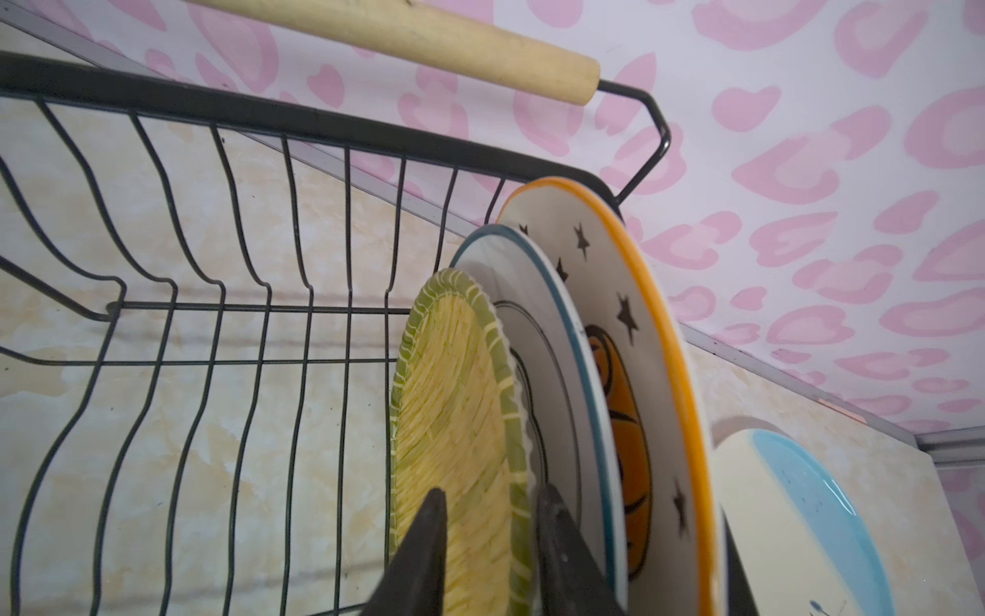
A vertical line starts at the photo's centre and slides sideways. To reach a side edge without ever crossing the dish rack at column 267, row 119, which way should it slide, right or left? Answer: right
Cropping away the half of the image without the part of the dish rack at column 267, row 119, which half would be kept, right or left? Answer: left
